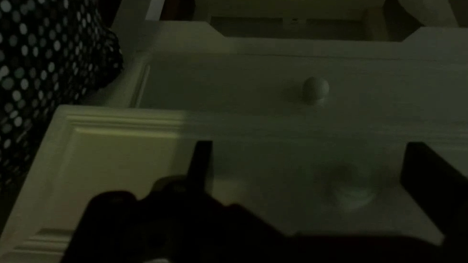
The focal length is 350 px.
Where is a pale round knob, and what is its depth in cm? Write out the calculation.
Location: (316, 87)
Endpoints: (316, 77), (316, 103)
Apparent size = 103 - 77 = 26 px
Actual size ~ 1.9 cm
Distance = focal length * actual size / apparent size = 350 * 1.9 / 26 = 25.6 cm
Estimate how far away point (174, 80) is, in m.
0.28
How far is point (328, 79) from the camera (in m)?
0.28
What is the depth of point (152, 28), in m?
0.31
